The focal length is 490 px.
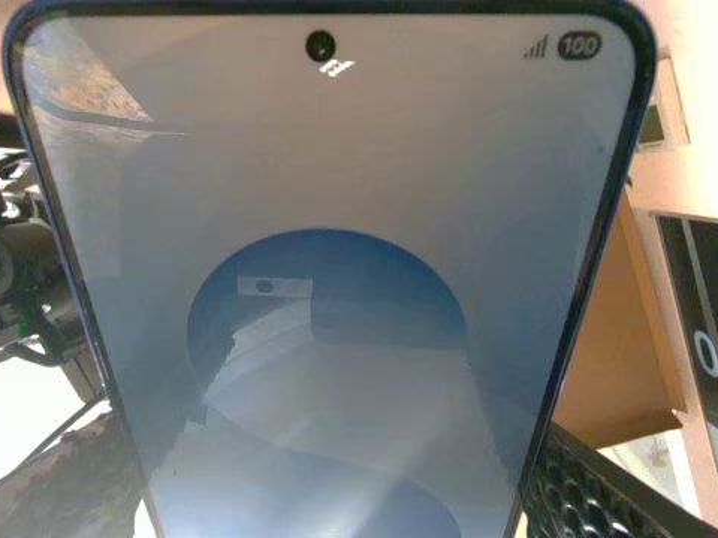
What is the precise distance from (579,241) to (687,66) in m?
0.714

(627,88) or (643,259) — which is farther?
(643,259)

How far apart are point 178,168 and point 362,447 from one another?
0.053 metres

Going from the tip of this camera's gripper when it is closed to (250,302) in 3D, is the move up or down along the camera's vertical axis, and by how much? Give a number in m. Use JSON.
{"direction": "up", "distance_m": 0.029}

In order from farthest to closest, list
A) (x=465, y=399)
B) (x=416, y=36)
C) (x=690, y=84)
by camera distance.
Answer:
(x=690, y=84), (x=465, y=399), (x=416, y=36)

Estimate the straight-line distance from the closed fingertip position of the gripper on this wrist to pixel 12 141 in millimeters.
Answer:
539

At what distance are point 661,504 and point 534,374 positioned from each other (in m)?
0.022

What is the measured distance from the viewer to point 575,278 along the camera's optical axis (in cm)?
6.7

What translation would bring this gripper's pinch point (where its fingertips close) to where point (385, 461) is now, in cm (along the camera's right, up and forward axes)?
(0.9, 0.1, -1.2)

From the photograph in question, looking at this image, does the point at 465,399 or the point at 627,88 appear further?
the point at 465,399

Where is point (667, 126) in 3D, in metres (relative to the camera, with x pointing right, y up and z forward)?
(0.425, 0.197, 0.680)

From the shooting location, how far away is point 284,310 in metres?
0.069

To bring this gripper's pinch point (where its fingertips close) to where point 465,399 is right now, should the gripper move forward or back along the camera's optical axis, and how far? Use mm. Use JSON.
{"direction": "back", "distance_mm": 18}

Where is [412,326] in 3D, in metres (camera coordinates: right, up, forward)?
(0.008, -0.008, 0.070)

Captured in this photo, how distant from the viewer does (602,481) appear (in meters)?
0.076

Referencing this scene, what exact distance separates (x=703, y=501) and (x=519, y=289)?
51.09 inches

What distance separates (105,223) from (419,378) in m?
0.050

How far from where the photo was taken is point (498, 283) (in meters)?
0.067

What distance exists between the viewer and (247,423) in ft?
0.258

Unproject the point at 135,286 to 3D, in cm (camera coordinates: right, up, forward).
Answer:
(-3.1, -0.2, 6.7)

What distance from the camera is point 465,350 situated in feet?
0.237

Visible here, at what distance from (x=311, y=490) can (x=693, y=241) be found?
925 mm

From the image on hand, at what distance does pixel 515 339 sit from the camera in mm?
72

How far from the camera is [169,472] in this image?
0.275ft

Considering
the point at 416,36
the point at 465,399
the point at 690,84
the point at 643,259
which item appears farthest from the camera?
the point at 643,259

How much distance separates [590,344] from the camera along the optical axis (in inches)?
36.75

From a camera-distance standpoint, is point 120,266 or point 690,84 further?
point 690,84
